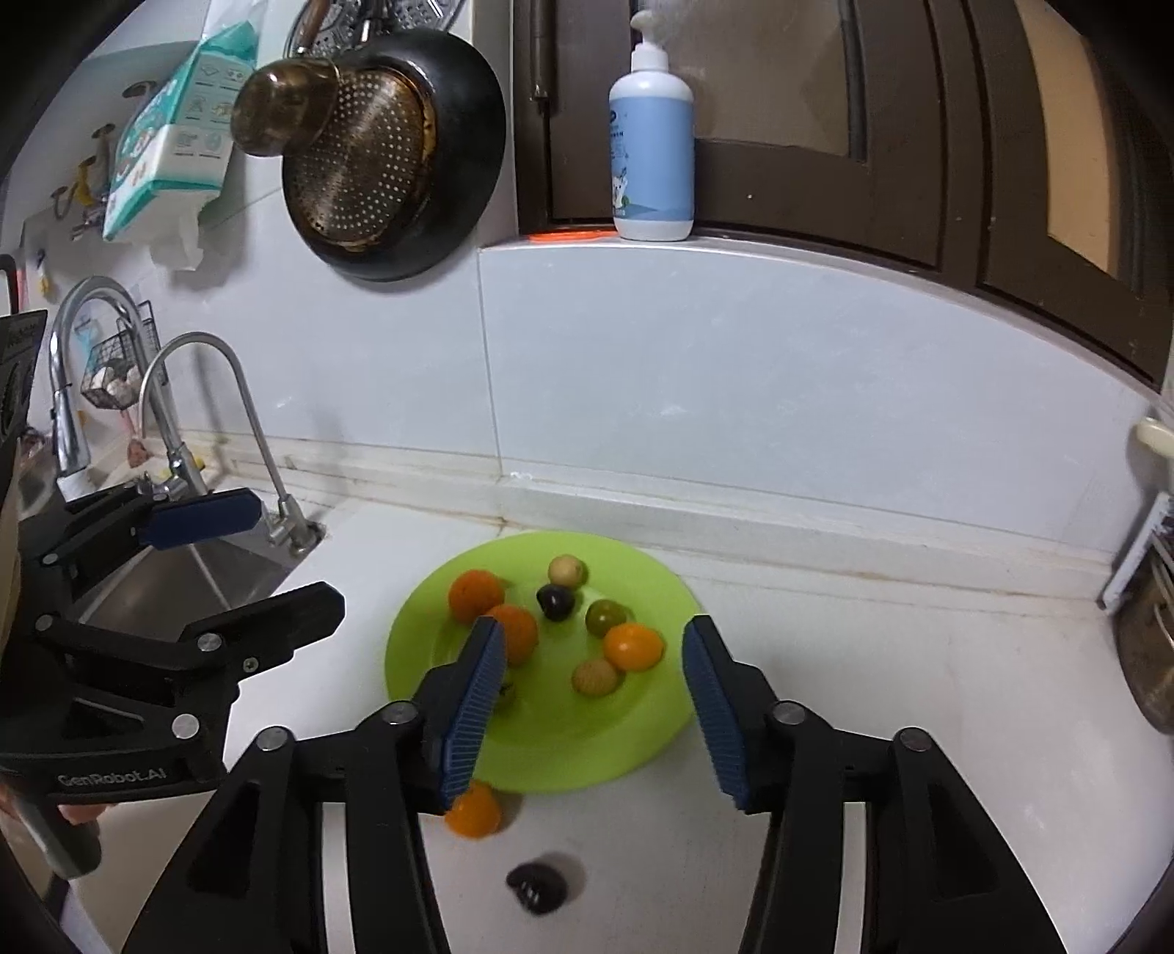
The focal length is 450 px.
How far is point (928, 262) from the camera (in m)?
0.250
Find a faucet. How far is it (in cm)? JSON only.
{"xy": [291, 525], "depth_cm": 38.8}
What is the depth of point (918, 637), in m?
0.284
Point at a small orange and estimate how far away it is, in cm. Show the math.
Position in the image: (633, 647)
Edge pixels: (603, 646), (664, 646)
Apparent span = 664 − 603 = 61 px
True span ≈ 3.8 cm
Distance from the camera = focal length × true span ÷ apparent span = 450 × 3.8 ÷ 61 = 28.0 cm
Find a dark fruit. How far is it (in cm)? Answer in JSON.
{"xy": [556, 601], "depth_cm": 30.7}
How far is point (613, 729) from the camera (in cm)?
23.8
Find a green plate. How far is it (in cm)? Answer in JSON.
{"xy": [560, 740], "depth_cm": 23.6}
